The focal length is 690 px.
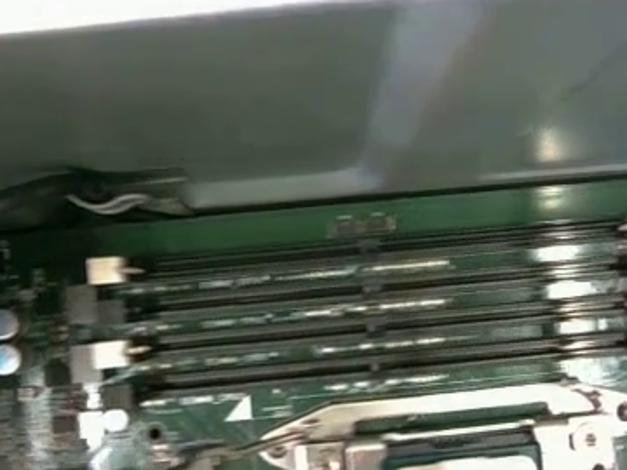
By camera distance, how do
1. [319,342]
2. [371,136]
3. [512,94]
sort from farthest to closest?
[319,342] > [371,136] > [512,94]

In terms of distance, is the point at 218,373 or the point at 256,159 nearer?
the point at 256,159

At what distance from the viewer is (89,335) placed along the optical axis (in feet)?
0.596

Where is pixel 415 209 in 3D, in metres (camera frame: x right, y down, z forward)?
(0.027, -0.007, 0.185)

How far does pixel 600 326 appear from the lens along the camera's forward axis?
180 mm

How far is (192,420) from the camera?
0.593 ft

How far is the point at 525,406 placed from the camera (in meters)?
0.179

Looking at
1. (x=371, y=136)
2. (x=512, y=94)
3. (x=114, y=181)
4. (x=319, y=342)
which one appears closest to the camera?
(x=512, y=94)

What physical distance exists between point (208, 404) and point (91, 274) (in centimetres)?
4.6

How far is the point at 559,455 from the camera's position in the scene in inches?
6.80

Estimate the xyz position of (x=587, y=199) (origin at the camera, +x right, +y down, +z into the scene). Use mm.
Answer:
(74, -10, 184)

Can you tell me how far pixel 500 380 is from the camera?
0.180 m

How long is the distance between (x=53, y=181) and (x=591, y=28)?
109mm

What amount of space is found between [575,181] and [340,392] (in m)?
0.084

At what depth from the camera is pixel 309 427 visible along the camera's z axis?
0.586ft

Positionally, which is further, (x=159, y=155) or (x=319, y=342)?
(x=319, y=342)

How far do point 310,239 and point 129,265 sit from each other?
4.8 centimetres

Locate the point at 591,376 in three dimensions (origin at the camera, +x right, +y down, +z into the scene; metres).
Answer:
(0.075, 0.038, 0.180)

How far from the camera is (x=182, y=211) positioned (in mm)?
189

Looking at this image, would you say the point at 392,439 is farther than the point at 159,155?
Yes

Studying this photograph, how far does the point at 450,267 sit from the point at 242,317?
0.185ft

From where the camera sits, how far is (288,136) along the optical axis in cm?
13.1

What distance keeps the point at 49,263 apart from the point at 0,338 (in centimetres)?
2.3
